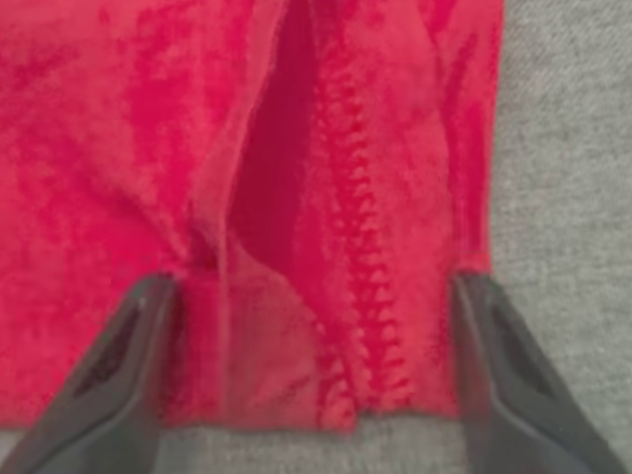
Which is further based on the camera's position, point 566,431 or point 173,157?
point 173,157

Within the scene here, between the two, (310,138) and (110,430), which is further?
(310,138)

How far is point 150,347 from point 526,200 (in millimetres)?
53

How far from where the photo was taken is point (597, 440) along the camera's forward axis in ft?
0.245

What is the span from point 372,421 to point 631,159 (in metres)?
0.048

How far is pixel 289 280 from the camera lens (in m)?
0.101

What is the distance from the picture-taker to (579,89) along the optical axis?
3.98 inches

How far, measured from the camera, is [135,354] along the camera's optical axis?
8.6 centimetres

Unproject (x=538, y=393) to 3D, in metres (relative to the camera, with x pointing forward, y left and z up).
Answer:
(0.080, -0.024, -0.017)

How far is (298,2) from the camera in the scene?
0.113 m

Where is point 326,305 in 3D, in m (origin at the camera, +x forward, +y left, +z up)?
(0.100, -0.001, -0.009)

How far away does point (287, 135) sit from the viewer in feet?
0.352

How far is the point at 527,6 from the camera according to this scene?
107 mm

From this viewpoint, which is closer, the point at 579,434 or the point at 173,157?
the point at 579,434

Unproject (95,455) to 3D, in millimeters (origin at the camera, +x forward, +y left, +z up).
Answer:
(75, 23, -22)

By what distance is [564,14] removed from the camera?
0.345 feet

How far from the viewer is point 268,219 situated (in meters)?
0.104

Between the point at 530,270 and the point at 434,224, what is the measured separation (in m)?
0.014

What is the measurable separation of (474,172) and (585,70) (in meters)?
0.021

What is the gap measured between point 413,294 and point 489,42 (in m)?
0.039
